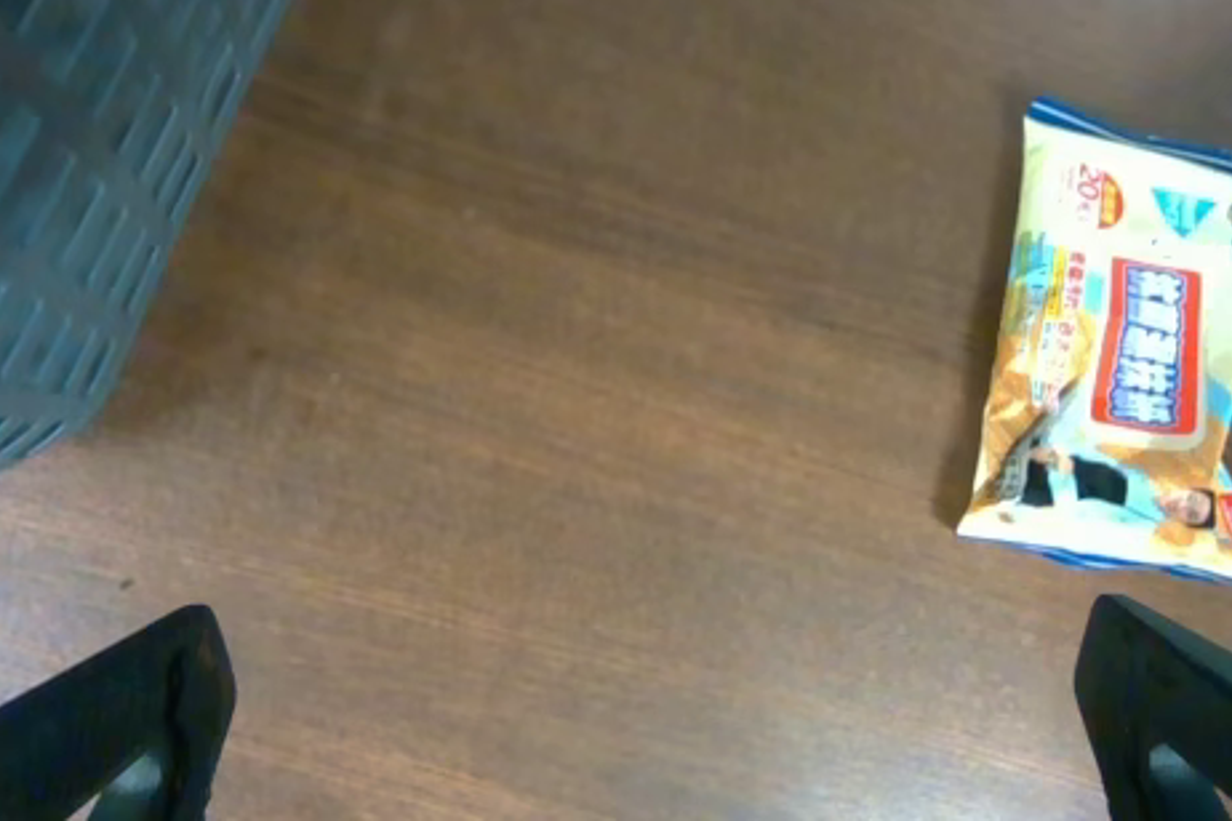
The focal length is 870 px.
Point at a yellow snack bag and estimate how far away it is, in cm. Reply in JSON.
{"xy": [1105, 489], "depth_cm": 38.2}
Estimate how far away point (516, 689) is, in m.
0.35
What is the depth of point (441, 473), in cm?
35.7
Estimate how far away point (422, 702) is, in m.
0.34
